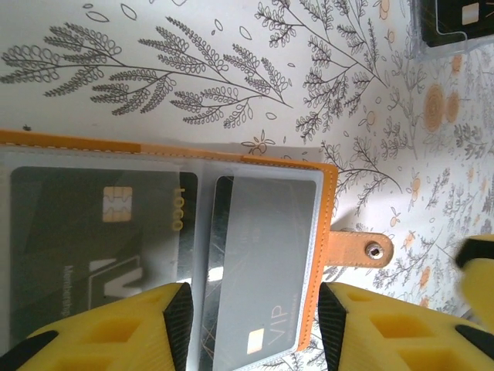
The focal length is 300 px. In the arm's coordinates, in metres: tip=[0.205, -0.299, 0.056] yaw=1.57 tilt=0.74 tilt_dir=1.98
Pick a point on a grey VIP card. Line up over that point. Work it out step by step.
Grey VIP card: pixel (262, 256)
Going straight down, the gripper lands at: (206, 265)
Offset right in the image ≈ 0.028 m
Offset up in the image ≈ -0.004 m
Image right, in the arm's axes = (cos(yaw), sin(yaw)) = (cos(1.57), sin(1.57)) = (0.001, 1.000)
Image up, in the arm's axes = (-sin(yaw), cos(yaw)) = (-1.000, 0.001)
Move = offset right · image right + offset up · image up = 0.028 · (0.001, 1.000) + (-0.004) · (-1.000, 0.001) = (0.004, 0.028) m
Goal = tip + move = (0.205, -0.299) + (0.004, 0.028) = (0.209, -0.271) m
Length of the move = √(0.004² + 0.028²) = 0.028 m
Lined up before moving (within 0.02 m)? 0.028 ≥ 0.02, so no
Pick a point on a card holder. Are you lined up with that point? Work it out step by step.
Card holder: pixel (329, 223)
Going straight down, the gripper lands at: (206, 265)
Offset right in the image ≈ 0.074 m
Offset up in the image ≈ 0.001 m
Image right, in the arm's axes = (cos(yaw), sin(yaw)) = (cos(1.57), sin(1.57)) = (0.001, 1.000)
Image up, in the arm's axes = (-sin(yaw), cos(yaw)) = (-1.000, 0.001)
Move = offset right · image right + offset up · image up = 0.074 · (0.001, 1.000) + 0.001 · (-1.000, 0.001) = (-0.001, 0.074) m
Goal = tip + move = (0.205, -0.299) + (-0.001, 0.074) = (0.204, -0.225) m
Length of the move = √((-0.001)² + 0.074²) = 0.074 m
Lined up (within 0.02 m)? 0.074 ≥ 0.02, so no
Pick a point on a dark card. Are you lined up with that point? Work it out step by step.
Dark card: pixel (85, 232)
Going straight down, the gripper lands at: (206, 265)
Offset right in the image ≈ -0.039 m
Offset up in the image ≈ 0.022 m
Image right, in the arm's axes = (cos(yaw), sin(yaw)) = (cos(1.57), sin(1.57)) = (0.001, 1.000)
Image up, in the arm's axes = (-sin(yaw), cos(yaw)) = (-1.000, 0.001)
Move = offset right · image right + offset up · image up = -0.039 · (0.001, 1.000) + 0.022 · (-1.000, 0.001) = (-0.022, -0.039) m
Goal = tip + move = (0.205, -0.299) + (-0.022, -0.039) = (0.183, -0.338) m
Length of the move = √((-0.022)² + (-0.039)²) = 0.045 m
Lined up (within 0.02 m)? 0.045 ≥ 0.02, so no
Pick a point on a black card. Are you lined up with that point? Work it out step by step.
Black card: pixel (455, 20)
Going straight down, the gripper lands at: (206, 265)
Offset right in the image ≈ 0.187 m
Offset up in the image ≈ 0.120 m
Image right, in the arm's axes = (cos(yaw), sin(yaw)) = (cos(1.57), sin(1.57)) = (0.001, 1.000)
Image up, in the arm's axes = (-sin(yaw), cos(yaw)) = (-1.000, 0.001)
Move = offset right · image right + offset up · image up = 0.187 · (0.001, 1.000) + 0.120 · (-1.000, 0.001) = (-0.120, 0.187) m
Goal = tip + move = (0.205, -0.299) + (-0.120, 0.187) = (0.085, -0.112) m
Length of the move = √((-0.120)² + 0.187²) = 0.222 m
Lined up (within 0.02 m)? 0.222 ≥ 0.02, so no
